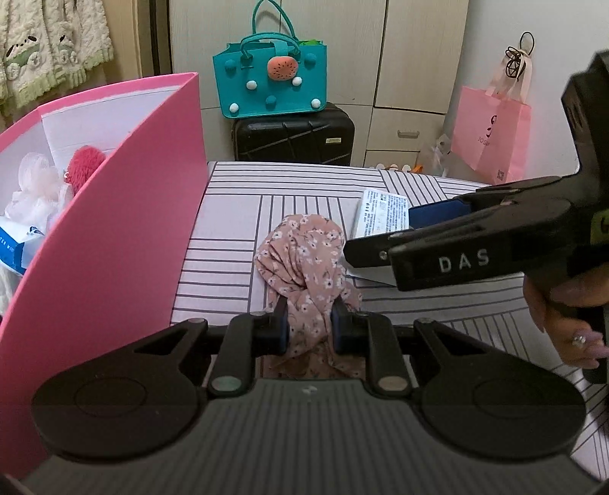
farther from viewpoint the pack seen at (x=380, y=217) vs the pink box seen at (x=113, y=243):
The pack
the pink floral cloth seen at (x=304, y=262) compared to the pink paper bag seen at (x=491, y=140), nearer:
The pink floral cloth
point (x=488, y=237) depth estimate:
0.09 meters
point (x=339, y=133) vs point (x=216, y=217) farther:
Point (x=339, y=133)
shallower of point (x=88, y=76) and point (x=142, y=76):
Point (x=88, y=76)
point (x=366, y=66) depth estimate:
0.85 meters
